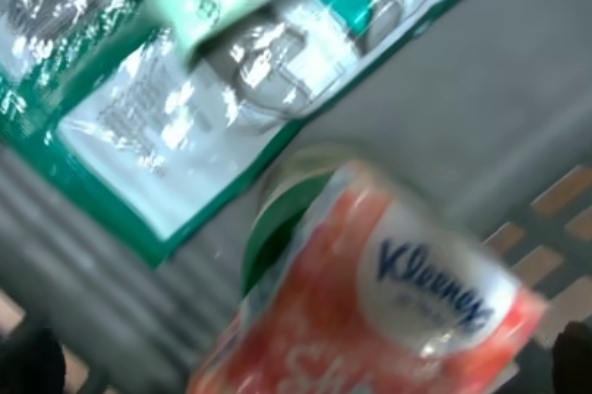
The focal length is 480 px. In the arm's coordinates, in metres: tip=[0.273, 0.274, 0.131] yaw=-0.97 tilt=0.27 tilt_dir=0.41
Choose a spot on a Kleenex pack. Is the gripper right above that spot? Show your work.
Kleenex pack: pixel (412, 300)
Spot straight below the gripper: (307, 343)
Gap right in the picture ~ 0.020 m
Gap up in the picture ~ 0.010 m
Picture right, in the arm's axes = (cos(yaw), sin(yaw)) = (cos(-0.97), sin(-0.97)) = (0.565, -0.825)
Picture up, in the arm's axes = (-sin(yaw), cos(yaw)) = (0.825, 0.565)
Move = gap right * picture right + gap up * picture up = 0.020 * (0.565, -0.825) + 0.010 * (0.825, 0.565) = (0.020, -0.011) m
Goal = tip + move = (0.273, 0.274) + (0.020, -0.011) = (0.293, 0.263) m
Length of the move = sqrt(0.020**2 + (-0.011)**2) = 0.023 m
Lined up (within 0.02 m)? 0.023 >= 0.02, so no
